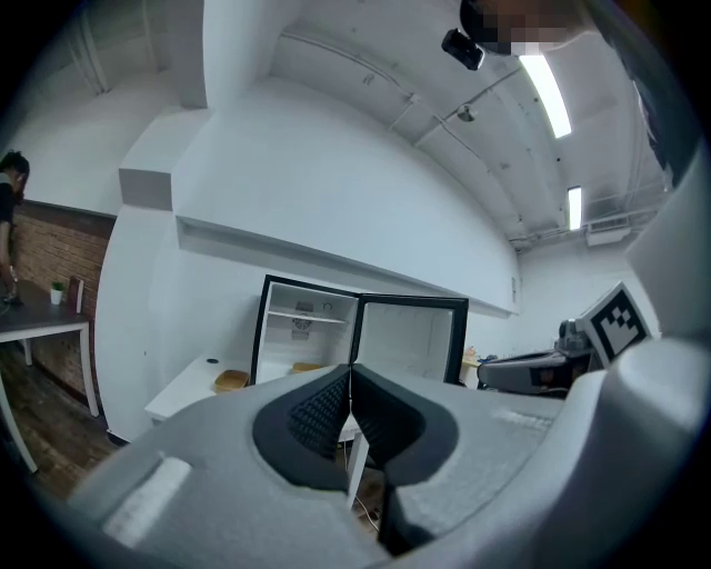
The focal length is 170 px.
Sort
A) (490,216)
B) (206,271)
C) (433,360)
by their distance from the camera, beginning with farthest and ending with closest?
1. (490,216)
2. (206,271)
3. (433,360)

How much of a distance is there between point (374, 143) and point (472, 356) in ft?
8.74

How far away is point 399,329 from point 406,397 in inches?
21.07

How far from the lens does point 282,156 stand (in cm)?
86.6

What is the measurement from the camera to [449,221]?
5.425 feet

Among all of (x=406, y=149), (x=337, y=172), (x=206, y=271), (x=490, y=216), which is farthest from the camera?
(x=490, y=216)

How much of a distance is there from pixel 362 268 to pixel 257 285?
2.411 ft

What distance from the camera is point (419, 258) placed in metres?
1.34

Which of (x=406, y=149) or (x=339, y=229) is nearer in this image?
(x=339, y=229)

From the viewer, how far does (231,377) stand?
58.3 cm

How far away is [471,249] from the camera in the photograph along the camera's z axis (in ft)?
6.08

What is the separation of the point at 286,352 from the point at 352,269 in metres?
0.72

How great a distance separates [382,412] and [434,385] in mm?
30

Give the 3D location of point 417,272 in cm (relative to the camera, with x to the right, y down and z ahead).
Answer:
(51.3, -8.2, 131.9)

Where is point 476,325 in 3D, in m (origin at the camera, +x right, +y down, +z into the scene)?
(1.759, 0.613, 2.079)

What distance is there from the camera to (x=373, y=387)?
0.268 ft

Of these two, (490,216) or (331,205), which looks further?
(490,216)

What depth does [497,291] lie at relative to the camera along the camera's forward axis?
2.22 meters

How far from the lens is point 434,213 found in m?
1.53

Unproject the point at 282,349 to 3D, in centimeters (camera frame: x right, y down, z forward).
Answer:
(-36.1, 33.8, 77.7)

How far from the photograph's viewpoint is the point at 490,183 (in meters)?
1.86

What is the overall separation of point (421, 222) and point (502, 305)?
7.903 ft
